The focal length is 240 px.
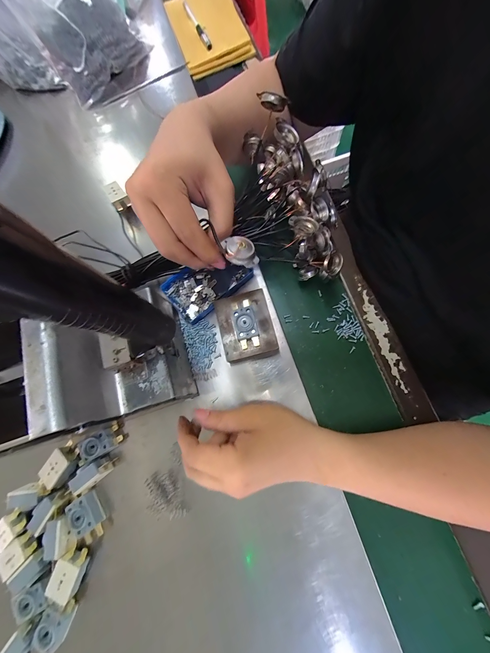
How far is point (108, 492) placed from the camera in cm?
29.5

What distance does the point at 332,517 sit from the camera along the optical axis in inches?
10.10

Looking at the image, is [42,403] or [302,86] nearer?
[42,403]

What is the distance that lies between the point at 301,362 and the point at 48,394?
26.2cm

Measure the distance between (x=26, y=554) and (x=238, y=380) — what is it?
1.010 ft

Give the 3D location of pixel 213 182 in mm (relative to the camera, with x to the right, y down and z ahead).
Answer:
(-25, -117, 192)

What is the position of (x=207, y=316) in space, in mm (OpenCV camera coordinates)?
(-51, -13, 319)

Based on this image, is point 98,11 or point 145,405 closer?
point 145,405

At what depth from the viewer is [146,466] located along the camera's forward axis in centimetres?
29.6

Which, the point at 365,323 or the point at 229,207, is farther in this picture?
the point at 365,323

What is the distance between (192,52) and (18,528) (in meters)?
0.934

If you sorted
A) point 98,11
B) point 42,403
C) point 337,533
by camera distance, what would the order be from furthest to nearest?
point 98,11, point 337,533, point 42,403

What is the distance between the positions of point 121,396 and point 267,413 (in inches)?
5.65

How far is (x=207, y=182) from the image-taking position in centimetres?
18.9

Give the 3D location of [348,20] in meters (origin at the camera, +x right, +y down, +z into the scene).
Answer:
(0.096, -0.283, 0.218)

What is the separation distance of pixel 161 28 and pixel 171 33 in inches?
0.88

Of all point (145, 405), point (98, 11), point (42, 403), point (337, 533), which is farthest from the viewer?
point (98, 11)

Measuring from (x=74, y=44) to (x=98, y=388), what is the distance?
2.012 ft

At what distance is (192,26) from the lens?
53.8 centimetres

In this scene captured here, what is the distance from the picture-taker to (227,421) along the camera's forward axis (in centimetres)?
22.8

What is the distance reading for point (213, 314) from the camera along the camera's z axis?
0.320 metres

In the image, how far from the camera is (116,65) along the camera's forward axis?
45.0 centimetres

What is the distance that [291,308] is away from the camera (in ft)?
1.093
